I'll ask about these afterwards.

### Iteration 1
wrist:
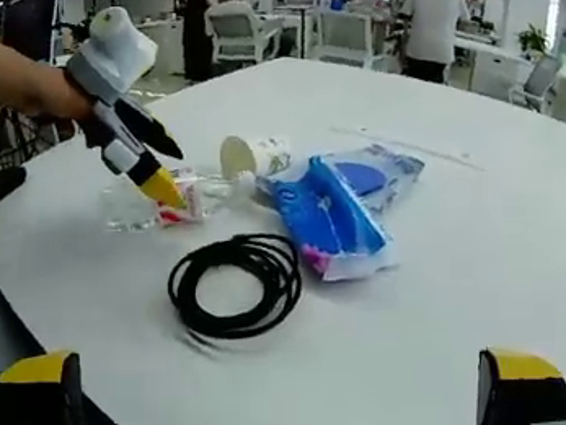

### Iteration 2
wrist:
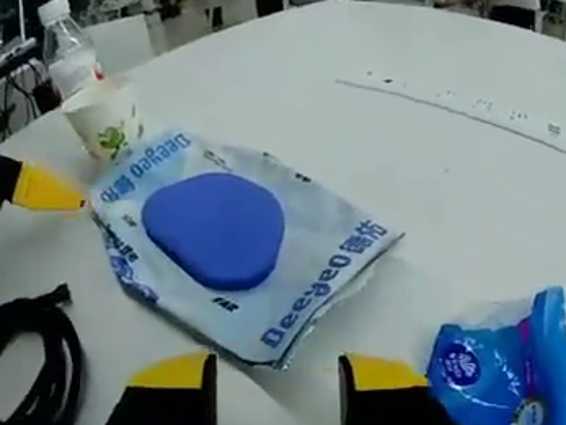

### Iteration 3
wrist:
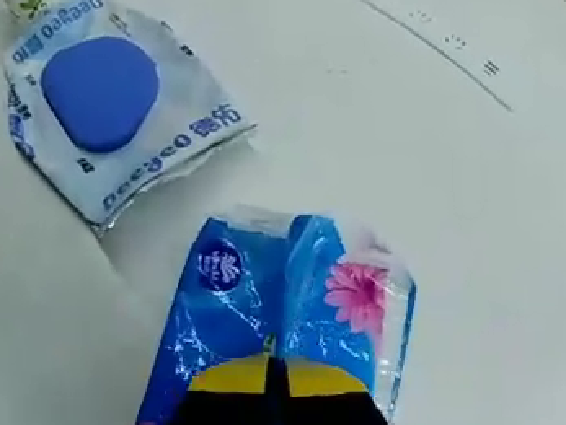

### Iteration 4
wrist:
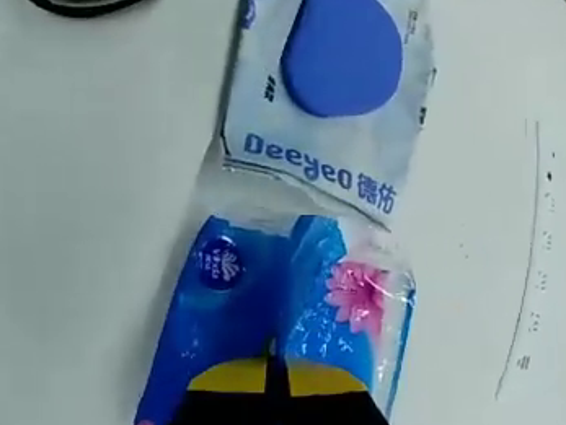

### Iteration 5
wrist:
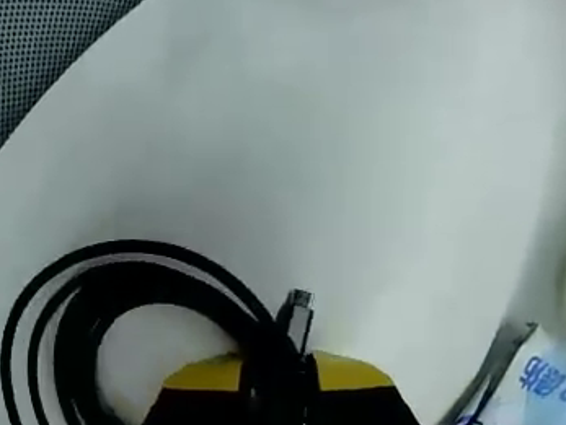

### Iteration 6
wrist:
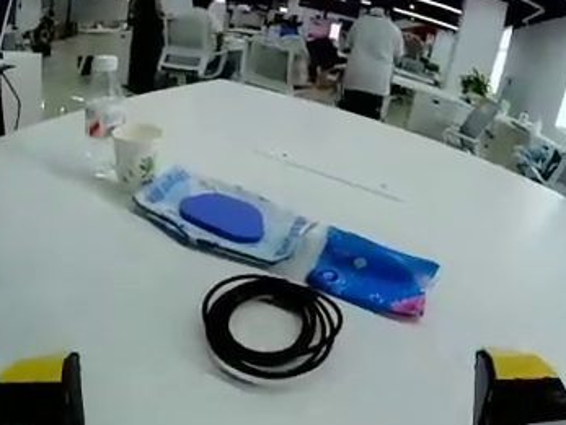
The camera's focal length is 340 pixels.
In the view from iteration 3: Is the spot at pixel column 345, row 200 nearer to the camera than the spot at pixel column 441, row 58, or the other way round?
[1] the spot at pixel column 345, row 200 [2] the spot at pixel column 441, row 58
[1] the spot at pixel column 345, row 200
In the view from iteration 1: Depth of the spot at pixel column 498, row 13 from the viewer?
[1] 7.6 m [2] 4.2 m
[2] 4.2 m
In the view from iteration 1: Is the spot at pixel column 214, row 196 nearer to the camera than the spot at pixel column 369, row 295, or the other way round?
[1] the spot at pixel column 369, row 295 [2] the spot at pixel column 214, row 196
[1] the spot at pixel column 369, row 295
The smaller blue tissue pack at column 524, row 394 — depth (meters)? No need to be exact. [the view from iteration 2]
0.1 m
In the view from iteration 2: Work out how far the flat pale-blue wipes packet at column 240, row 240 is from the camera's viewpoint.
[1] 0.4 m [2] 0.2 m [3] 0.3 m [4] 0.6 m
[2] 0.2 m
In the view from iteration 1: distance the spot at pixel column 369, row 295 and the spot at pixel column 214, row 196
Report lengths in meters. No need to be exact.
0.2 m
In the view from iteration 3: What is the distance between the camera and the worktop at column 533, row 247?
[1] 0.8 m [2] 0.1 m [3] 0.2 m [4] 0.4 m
[3] 0.2 m
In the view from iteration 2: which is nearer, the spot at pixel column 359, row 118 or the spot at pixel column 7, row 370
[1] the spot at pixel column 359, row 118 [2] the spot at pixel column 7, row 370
[2] the spot at pixel column 7, row 370
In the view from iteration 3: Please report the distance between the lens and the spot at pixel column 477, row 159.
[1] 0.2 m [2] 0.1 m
[1] 0.2 m
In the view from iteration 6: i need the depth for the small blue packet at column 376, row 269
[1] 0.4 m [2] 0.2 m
[1] 0.4 m
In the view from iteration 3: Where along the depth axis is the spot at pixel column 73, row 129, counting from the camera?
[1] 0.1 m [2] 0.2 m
[2] 0.2 m
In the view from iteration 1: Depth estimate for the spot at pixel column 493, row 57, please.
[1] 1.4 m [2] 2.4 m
[2] 2.4 m
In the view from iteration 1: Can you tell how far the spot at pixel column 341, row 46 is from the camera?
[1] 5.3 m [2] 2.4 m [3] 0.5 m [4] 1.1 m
[2] 2.4 m
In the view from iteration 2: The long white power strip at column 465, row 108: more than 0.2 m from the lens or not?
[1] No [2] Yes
[2] Yes
